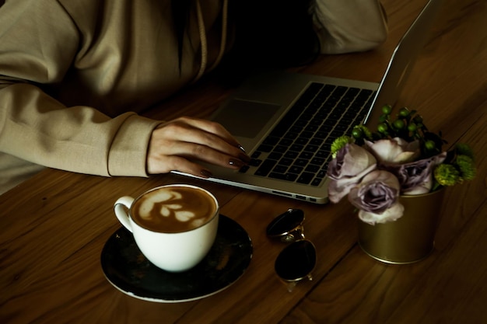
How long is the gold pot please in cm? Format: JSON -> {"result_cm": 10.0}
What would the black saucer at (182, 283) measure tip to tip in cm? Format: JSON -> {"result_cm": 15.4}
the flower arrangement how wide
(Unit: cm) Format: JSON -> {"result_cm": 13.9}
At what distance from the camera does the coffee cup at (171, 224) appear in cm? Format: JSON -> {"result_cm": 103.0}
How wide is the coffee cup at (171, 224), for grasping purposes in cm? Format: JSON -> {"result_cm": 8.9}
